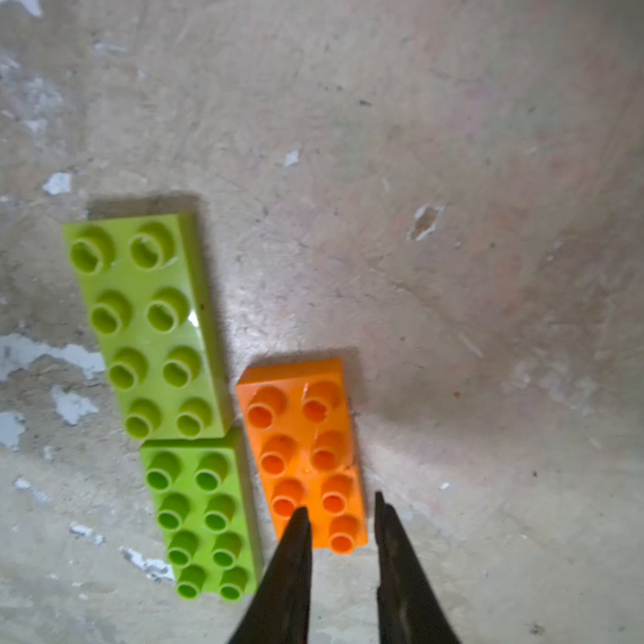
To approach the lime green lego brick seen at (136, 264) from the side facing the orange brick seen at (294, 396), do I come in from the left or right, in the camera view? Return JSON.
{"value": "right"}
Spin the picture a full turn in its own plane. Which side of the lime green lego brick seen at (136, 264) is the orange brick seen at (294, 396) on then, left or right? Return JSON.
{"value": "right"}
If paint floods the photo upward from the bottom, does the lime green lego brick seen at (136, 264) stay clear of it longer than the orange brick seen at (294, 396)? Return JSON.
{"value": "yes"}
